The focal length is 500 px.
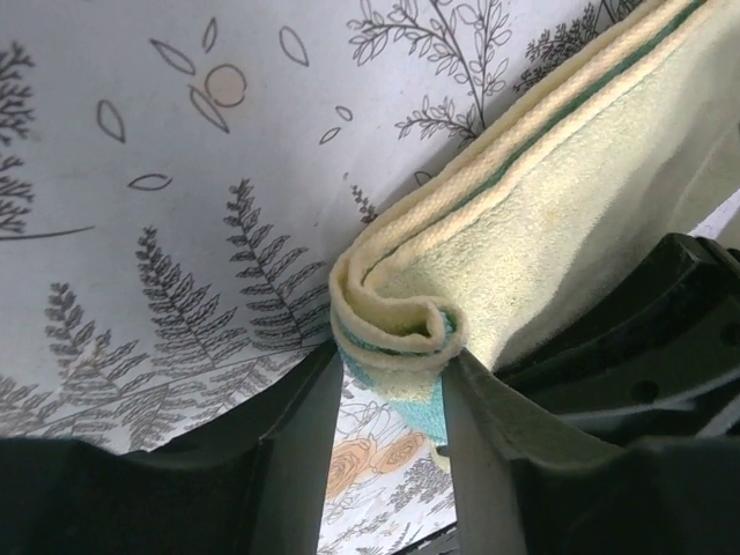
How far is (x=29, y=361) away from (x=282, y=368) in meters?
0.061

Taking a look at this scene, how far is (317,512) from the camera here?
10.6cm

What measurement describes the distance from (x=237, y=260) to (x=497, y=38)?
7.9cm

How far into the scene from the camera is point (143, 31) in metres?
0.076

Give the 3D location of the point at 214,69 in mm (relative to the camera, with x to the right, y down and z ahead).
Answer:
(-26, -35, 85)

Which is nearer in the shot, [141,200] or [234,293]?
[141,200]

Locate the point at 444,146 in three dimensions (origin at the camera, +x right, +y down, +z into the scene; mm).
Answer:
(19, -34, 127)

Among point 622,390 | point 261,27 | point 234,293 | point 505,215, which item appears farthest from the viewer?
point 622,390

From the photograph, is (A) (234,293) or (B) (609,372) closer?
(A) (234,293)

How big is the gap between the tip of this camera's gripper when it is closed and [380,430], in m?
0.068

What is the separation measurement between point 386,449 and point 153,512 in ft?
0.610

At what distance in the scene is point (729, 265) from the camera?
16.8 centimetres

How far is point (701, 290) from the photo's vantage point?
6.87 inches

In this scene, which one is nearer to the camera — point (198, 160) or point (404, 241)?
point (198, 160)

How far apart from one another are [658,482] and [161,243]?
9.1 cm

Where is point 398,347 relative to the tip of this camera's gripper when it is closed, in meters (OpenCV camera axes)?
(0.001, -0.003, -0.023)

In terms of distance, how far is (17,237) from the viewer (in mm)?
83

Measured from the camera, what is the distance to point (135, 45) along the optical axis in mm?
76

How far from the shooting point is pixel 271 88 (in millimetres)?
92

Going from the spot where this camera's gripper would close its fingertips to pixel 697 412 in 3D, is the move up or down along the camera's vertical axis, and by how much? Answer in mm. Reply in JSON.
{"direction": "down", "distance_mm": 25}

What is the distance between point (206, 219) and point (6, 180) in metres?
0.032

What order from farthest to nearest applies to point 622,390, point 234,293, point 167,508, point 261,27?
point 622,390
point 234,293
point 261,27
point 167,508

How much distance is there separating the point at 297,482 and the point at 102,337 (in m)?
0.051

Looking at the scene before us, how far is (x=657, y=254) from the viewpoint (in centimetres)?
18.9

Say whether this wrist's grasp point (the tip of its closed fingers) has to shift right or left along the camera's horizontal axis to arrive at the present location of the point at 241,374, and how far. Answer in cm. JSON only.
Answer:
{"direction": "left", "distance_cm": 4.0}

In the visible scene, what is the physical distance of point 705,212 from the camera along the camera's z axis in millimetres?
196

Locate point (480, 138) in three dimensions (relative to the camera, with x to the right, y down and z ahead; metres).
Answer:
(0.028, -0.036, 0.127)
